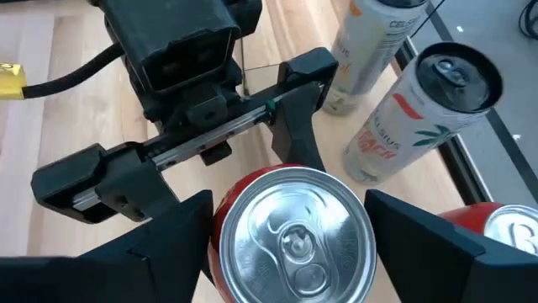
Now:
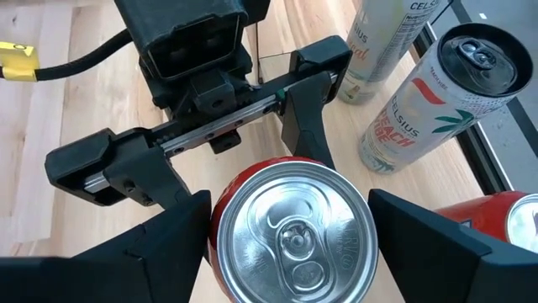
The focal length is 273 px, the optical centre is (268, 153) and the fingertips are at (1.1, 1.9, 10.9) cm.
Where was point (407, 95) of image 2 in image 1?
[388, 109]
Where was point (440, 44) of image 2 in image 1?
[417, 61]
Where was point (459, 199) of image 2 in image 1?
[442, 209]
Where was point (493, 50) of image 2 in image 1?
[467, 68]
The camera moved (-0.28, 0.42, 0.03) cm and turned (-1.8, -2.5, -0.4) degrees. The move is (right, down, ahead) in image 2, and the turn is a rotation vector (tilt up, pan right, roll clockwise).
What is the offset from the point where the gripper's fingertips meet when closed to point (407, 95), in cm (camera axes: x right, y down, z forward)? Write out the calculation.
In image 1: (388, 109)
Lens distortion: small
Without the rotation = (388, 109) rotated by (1.8, 2.5, 0.4) degrees = (404, 100)
Parallax in y = 100 − 95 = 5 px, too small to triangulate
Estimated depth ≈ 20.1 cm
Right of the camera = (x − centre x) × depth ÷ focal length = (407 − 268) × 20.1 ÷ 273 = 10.2 cm
Down from the camera = (y − centre y) × depth ÷ focal length = (95 − 153) × 20.1 ÷ 273 = -4.3 cm
From the fingertips = (right, down, depth) − fingertips = (10.2, -4.3, 20.1) − (1.1, 1.9, 10.9) = (9.1, -6.2, 9.2) cm
Between the fingers? no
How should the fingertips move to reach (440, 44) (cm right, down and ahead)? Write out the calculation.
In image 1: (417, 61)
Lens distortion: small
Without the rotation = (417, 61) rotated by (1.8, 2.5, 0.4) degrees = (435, 50)
Parallax in y = 50 − 44 = 6 px, too small to triangulate
Estimated depth ≈ 17.0 cm
Right of the camera = (x − centre x) × depth ÷ focal length = (440 − 268) × 17.0 ÷ 273 = 10.7 cm
Down from the camera = (y − centre y) × depth ÷ focal length = (44 − 153) × 17.0 ÷ 273 = -6.8 cm
From the fingertips = (right, down, depth) − fingertips = (10.7, -6.8, 17.0) − (1.1, 1.9, 10.9) = (9.6, -8.7, 6.1) cm
Between the fingers? no
